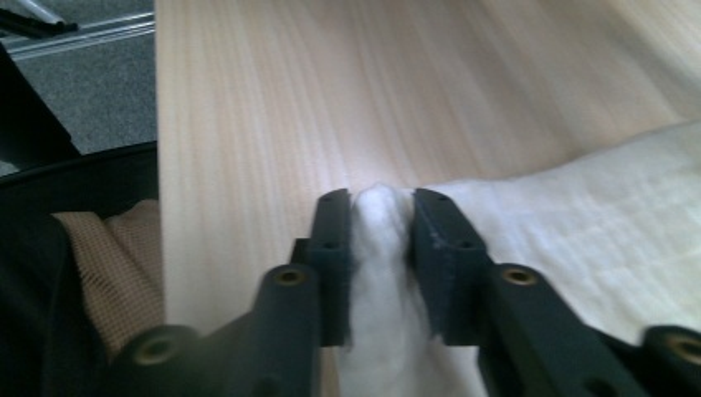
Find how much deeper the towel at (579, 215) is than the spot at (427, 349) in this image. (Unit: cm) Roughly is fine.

3

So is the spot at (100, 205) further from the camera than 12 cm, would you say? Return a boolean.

True

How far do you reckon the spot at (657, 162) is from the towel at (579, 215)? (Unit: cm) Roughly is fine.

4

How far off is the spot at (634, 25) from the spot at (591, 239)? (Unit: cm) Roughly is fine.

10

